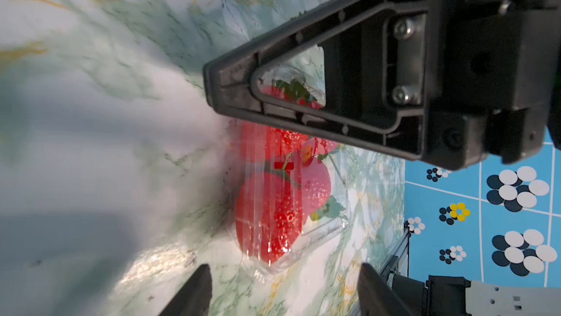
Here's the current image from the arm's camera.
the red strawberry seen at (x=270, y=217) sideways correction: 0.5 cm left
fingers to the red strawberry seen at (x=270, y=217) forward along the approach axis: 3.4 cm
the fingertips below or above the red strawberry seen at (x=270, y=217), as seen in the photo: below
